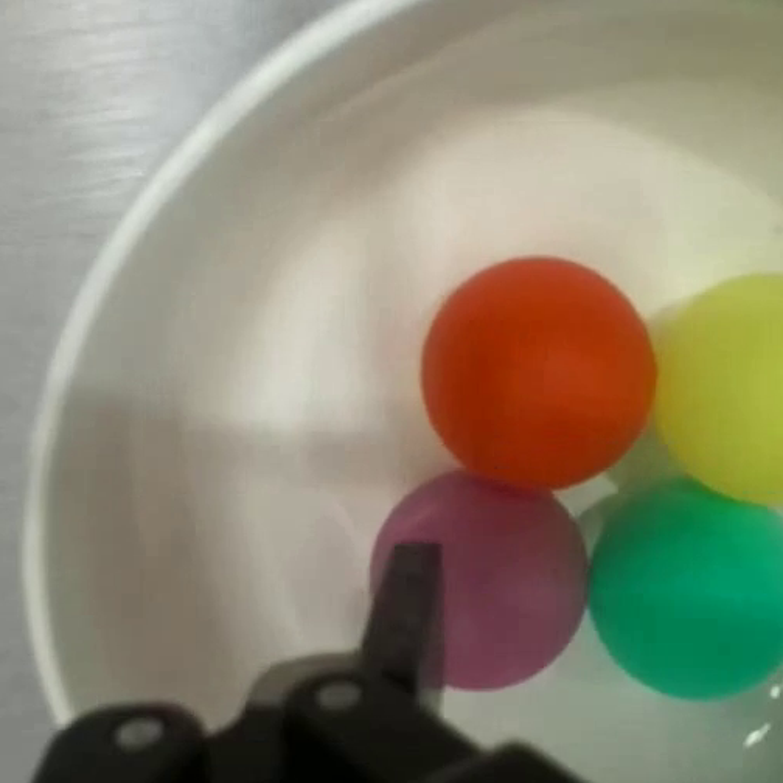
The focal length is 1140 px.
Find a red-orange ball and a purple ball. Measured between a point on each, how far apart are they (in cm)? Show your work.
Red-orange ball: at (536, 351), depth ≈ 17.9 cm
Purple ball: at (508, 535), depth ≈ 19.5 cm
Offset in the image plane ≈ 3.1 cm
Depth offset = 19.5 - 17.9 = 1.6 cm
Total distance = √(offset in the image plane² + depth offset²) = √(3.1² + 1.6²) = 3.5 cm
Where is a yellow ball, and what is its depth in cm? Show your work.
Location: (771, 351)
Edge pixels: (771, 275), (771, 504)
Span in pixels = 504 - 275 = 229 px
Actual span ≈ 3.8 cm
Depth = focal length · actual span / span in pixels = 1140 · 3.8 / 229 = 18.9 cm
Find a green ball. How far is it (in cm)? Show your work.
Location: (695, 574)
Edge pixels: (662, 691), (729, 501)
Span in pixels = √((729 - 662)² + (691 - 501)²) = 201 px
Actual span ≈ 3.6 cm
Depth = focal length · actual span / span in pixels = 1140 · 3.6 / 201 = 20.4 cm
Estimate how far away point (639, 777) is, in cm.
23.2
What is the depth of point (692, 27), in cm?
15.7
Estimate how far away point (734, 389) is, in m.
0.186
